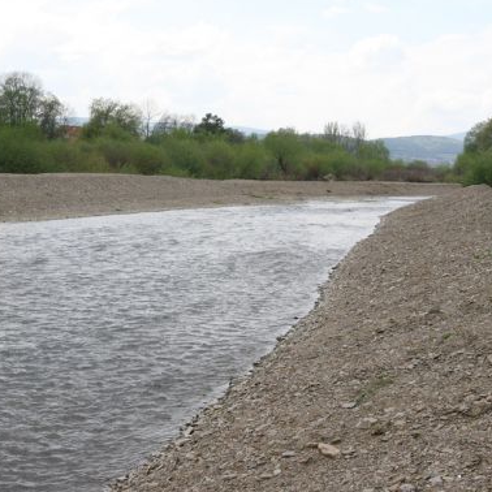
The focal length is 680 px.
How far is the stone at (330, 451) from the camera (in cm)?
662.9
